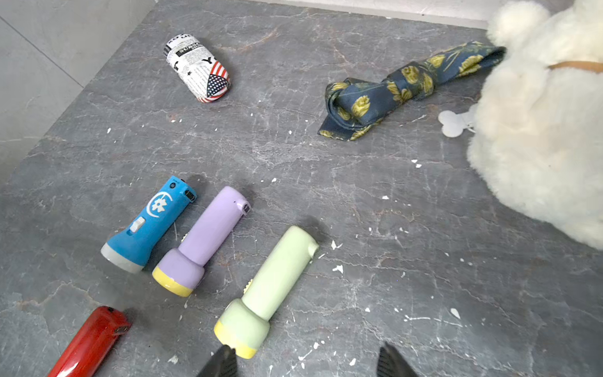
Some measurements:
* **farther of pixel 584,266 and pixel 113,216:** pixel 113,216
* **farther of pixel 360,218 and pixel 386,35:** pixel 386,35
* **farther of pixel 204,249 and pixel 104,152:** pixel 104,152
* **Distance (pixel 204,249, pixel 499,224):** 30.1 centimeters
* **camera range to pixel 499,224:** 24.5 centimeters
